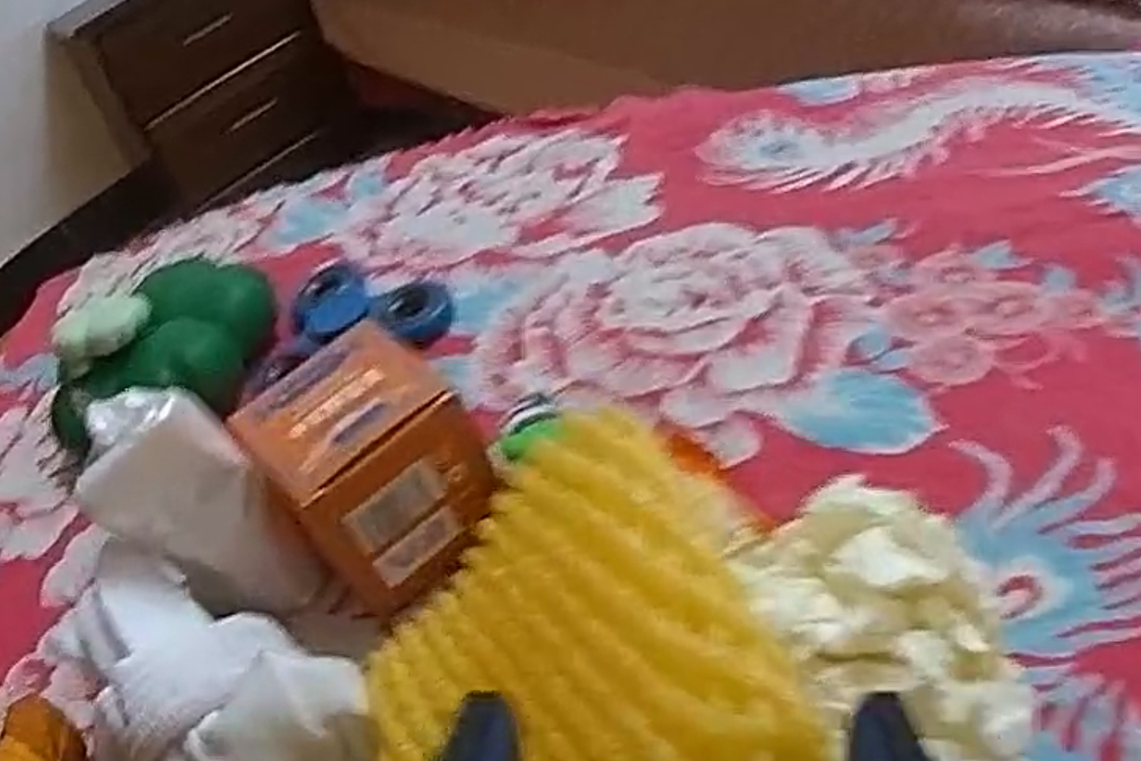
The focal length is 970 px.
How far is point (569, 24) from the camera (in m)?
1.07
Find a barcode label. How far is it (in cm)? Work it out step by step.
Pixel: (407, 499)
Endpoints: (355, 540), (441, 476)
Apparent span = √((441 − 355)² + (540 − 476)²) = 107 px
Physical span ≈ 2.4 cm
Depth = focal length × physical span / apparent span = 970 × 2.4 / 107 = 21.8 cm
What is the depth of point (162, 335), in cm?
29.1
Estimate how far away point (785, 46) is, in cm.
85.8
